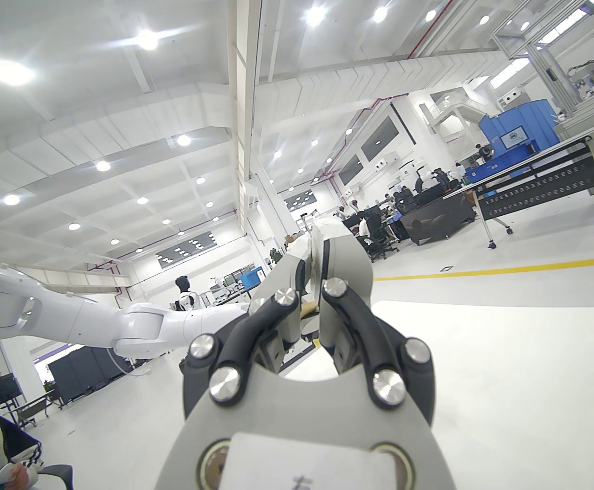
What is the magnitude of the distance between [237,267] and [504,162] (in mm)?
6367

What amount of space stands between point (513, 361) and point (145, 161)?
4608 millimetres

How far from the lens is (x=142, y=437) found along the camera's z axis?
1951mm

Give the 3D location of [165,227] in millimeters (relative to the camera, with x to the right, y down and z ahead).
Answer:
(-3758, -243, 6046)

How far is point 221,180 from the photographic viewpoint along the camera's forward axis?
5.31 m

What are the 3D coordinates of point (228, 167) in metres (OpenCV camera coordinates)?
(-1.639, -1.563, 4.993)

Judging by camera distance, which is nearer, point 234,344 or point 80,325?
point 234,344

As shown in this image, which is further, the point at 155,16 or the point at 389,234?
the point at 389,234

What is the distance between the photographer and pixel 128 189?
13.244 ft

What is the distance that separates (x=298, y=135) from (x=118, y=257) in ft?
20.30

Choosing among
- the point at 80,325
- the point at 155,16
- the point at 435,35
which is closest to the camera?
the point at 80,325

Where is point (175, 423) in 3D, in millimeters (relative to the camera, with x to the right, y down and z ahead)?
(-1228, 1829, 2009)

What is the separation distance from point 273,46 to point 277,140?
210.3 centimetres

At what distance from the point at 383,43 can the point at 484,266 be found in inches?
154.74

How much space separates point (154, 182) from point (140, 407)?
12.333 ft

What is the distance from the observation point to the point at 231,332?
0.252 feet

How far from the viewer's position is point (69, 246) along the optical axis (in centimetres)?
463.5

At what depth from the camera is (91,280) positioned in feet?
18.12

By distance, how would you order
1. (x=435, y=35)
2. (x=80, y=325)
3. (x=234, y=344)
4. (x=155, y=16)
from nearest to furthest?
(x=234, y=344)
(x=80, y=325)
(x=155, y=16)
(x=435, y=35)

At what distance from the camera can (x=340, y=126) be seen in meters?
5.48

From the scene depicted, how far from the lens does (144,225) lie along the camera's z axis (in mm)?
5428

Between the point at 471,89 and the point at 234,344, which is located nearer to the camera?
the point at 234,344

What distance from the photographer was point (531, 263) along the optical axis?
182.2 cm
